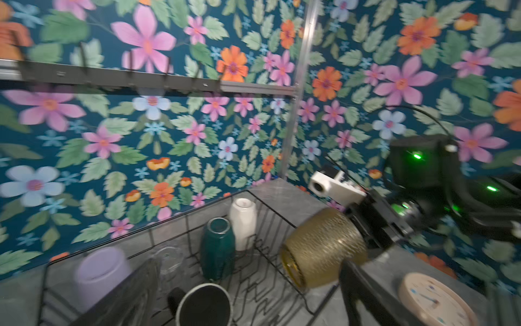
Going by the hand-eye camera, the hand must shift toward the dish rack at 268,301 down.
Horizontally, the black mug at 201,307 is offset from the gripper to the left.
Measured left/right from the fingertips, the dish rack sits 4.5 centimeters right.
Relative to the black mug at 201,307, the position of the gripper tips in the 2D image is higher.
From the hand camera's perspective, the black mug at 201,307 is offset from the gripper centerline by 20.9 centimeters down.
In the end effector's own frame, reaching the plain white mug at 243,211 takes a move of 1.2 centimeters left, 20.8 centimeters down and 29.2 centimeters forward.
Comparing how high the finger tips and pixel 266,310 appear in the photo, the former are higher.
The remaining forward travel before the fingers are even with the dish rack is 17.2 centimeters.
